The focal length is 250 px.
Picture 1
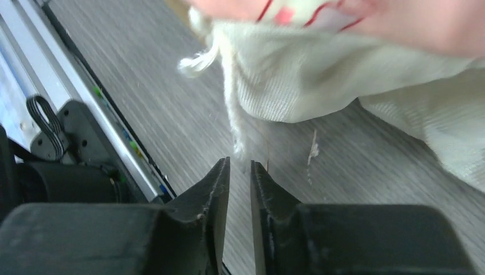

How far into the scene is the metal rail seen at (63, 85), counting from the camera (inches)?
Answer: approximately 9.9 inches
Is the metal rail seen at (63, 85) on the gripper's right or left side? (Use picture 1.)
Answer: left
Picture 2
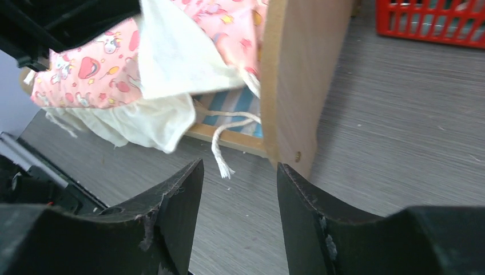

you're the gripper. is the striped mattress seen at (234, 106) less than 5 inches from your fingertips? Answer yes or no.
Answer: no
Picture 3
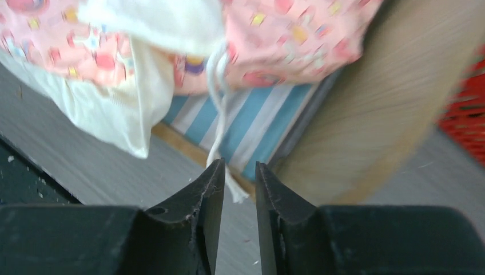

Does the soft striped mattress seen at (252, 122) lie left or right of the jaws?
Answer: right
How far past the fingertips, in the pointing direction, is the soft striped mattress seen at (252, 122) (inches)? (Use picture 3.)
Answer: approximately 4.4 inches
